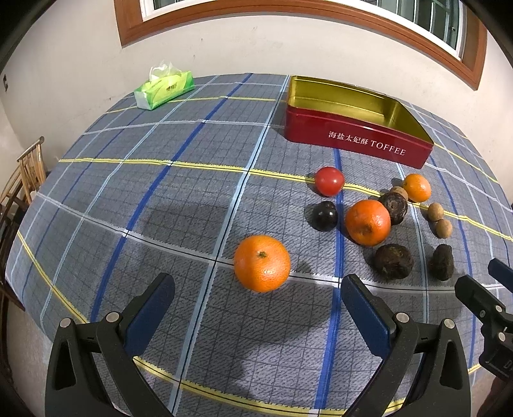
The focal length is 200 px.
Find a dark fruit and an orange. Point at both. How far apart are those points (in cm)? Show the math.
Dark fruit: pixel (392, 259), depth ≈ 13.0 cm
Orange: pixel (260, 259), depth ≈ 12.9 cm
Offset across the image ≈ 10.8 cm
Depth offset = 13.0 - 12.9 = 0.1 cm
Distance = sqrt(offset across the image^2 + depth offset^2) = sqrt(10.8^2 + 0.1^2) = 10.8 cm
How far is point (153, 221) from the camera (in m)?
0.186
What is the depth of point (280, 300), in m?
0.142
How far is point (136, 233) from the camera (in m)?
0.178
